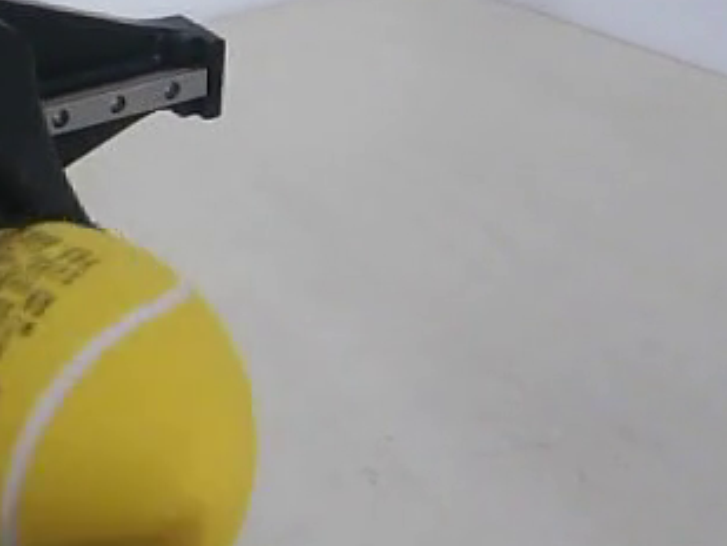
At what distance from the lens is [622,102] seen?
2.555 feet

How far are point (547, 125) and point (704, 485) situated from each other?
0.360 meters

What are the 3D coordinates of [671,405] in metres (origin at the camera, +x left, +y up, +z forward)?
(-0.119, -0.053, 0.474)

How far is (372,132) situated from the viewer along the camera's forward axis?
0.761 m

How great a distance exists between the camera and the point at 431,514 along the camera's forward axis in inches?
16.52

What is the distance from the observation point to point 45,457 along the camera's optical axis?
0.121 metres

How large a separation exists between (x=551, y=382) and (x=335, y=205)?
210 millimetres

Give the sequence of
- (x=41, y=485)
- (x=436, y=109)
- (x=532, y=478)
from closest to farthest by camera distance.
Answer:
1. (x=41, y=485)
2. (x=532, y=478)
3. (x=436, y=109)

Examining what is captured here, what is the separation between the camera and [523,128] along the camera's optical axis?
74.9 cm

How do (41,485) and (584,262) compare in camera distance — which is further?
(584,262)

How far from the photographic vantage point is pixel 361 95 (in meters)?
0.826

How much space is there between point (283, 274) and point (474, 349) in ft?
0.394

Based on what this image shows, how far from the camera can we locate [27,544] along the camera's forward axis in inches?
4.74

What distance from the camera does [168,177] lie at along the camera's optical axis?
0.713 metres

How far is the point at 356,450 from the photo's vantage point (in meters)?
0.454

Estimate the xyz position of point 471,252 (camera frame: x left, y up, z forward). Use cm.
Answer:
(-5.4, 1.0, 60.3)

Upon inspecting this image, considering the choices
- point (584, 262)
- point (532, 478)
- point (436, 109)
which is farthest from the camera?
point (436, 109)

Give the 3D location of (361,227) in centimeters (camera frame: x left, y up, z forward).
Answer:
(0.2, 2.5, 63.5)

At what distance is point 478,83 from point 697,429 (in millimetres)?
417

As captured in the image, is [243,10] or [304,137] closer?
[304,137]

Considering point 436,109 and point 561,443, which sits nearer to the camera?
point 561,443

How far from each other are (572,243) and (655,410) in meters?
0.149
